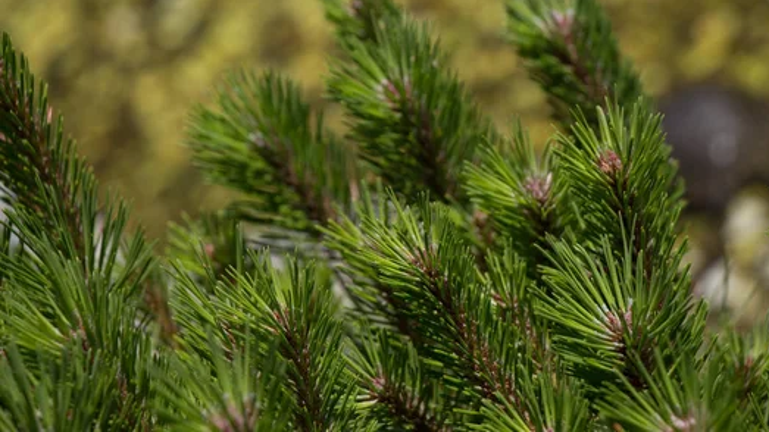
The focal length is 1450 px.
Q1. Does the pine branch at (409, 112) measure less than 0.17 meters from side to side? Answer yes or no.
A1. Yes

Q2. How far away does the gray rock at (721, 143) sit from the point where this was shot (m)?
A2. The distance between the lens and the gray rock at (721, 143) is 2.07 meters.

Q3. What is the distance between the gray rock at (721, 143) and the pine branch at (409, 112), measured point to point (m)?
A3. Taking depth into account, the gray rock at (721, 143) and the pine branch at (409, 112) are 1.07 meters apart.

